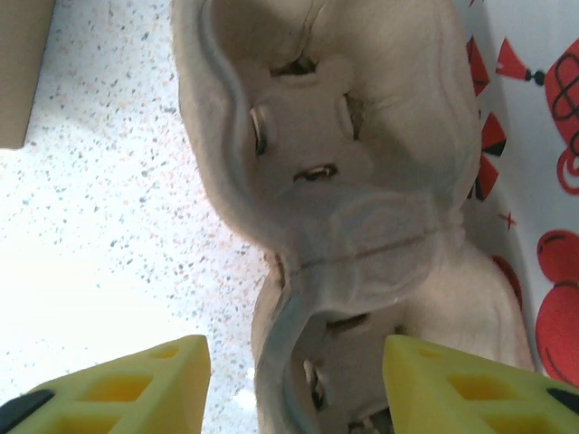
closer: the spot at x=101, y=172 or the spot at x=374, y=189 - the spot at x=374, y=189
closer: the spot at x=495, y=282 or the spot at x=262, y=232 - the spot at x=262, y=232
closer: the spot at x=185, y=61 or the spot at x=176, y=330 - the spot at x=185, y=61
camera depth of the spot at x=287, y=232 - 0.107 m
